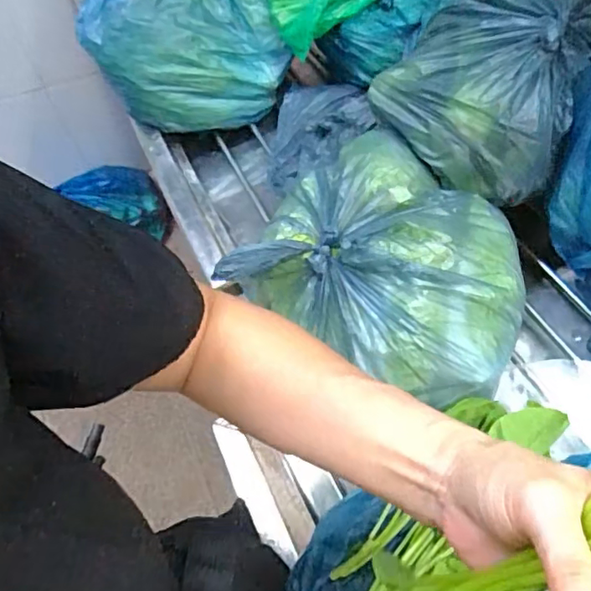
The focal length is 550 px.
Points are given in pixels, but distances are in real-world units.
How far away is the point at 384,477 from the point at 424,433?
0.101 feet

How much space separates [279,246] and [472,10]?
12.18 inches

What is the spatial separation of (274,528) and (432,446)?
0.43 metres

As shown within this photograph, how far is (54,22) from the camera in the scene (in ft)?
4.43

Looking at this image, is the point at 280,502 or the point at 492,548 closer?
the point at 492,548

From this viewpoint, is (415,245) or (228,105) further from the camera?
(228,105)

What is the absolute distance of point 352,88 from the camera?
2.537 feet

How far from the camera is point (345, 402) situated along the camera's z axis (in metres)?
0.30

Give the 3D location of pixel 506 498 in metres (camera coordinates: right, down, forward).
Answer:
(0.083, 0.078, 0.214)

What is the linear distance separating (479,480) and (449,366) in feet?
0.77

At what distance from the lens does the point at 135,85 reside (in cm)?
77.3

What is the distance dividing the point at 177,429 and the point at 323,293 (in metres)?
0.32

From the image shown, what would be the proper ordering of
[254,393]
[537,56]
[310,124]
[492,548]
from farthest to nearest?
1. [310,124]
2. [537,56]
3. [254,393]
4. [492,548]

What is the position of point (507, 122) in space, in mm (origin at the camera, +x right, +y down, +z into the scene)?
(194, -157, 464)

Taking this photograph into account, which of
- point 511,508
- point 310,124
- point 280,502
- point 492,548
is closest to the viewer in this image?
point 511,508

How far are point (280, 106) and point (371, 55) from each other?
16.3 cm

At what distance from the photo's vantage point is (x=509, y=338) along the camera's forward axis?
0.47m

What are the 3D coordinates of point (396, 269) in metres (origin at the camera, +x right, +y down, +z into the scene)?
(0.087, -0.023, 0.458)

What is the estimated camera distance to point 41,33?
4.524ft

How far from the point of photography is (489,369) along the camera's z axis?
0.47m

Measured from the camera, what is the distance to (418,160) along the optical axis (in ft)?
1.73

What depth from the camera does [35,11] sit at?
134.3 centimetres

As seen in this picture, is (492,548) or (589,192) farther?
(589,192)
